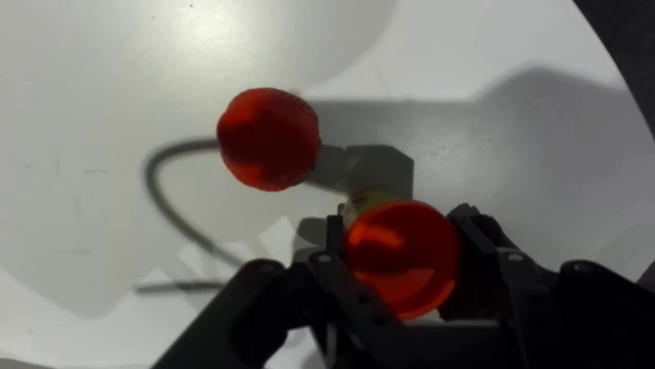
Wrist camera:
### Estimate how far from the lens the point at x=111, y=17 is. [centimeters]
17.1 cm

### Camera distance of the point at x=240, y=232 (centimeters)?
20.4 cm

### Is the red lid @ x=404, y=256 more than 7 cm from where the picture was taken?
yes

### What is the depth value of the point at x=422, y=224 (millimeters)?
152 mm

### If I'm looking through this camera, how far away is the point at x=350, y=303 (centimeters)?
9.4 cm

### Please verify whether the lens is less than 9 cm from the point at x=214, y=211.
no

